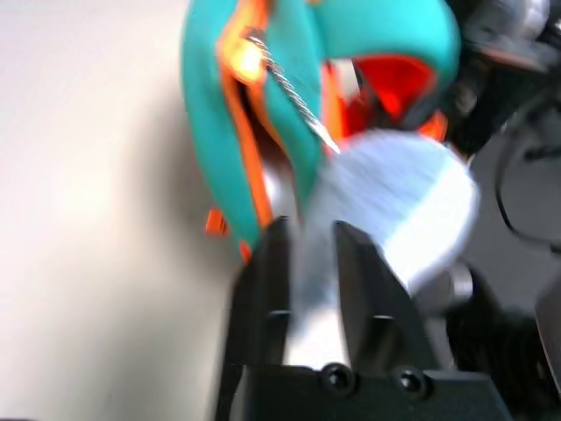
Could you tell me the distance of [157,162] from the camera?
37.9 centimetres

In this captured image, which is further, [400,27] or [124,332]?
[124,332]

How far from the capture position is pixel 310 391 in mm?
60

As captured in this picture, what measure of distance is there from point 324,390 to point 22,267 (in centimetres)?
37.0

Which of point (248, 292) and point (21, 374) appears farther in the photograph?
point (21, 374)

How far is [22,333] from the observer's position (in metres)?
0.307

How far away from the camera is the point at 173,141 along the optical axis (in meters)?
0.390

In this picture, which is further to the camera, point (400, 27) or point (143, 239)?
point (143, 239)

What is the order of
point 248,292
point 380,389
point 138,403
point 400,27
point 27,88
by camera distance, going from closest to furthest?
point 380,389
point 248,292
point 400,27
point 138,403
point 27,88

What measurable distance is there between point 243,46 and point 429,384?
0.150 metres

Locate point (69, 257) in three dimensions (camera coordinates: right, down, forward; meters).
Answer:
(-0.205, 0.044, 0.334)

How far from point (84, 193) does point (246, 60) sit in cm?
28.2

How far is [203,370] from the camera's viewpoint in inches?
11.81

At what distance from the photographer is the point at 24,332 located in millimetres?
307

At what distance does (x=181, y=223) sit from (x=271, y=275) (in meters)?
0.278

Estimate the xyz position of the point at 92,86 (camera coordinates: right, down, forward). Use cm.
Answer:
(-22.5, -15.1, 41.2)

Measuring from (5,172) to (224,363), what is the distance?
40.7cm

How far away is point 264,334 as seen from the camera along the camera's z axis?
0.256 ft

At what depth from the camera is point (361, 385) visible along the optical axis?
0.201 ft

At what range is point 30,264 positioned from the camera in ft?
1.082

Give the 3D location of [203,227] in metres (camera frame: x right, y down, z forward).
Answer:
(-0.078, 0.015, 0.353)

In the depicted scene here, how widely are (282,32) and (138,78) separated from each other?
322 mm

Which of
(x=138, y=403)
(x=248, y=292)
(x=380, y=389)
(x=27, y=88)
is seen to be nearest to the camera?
(x=380, y=389)
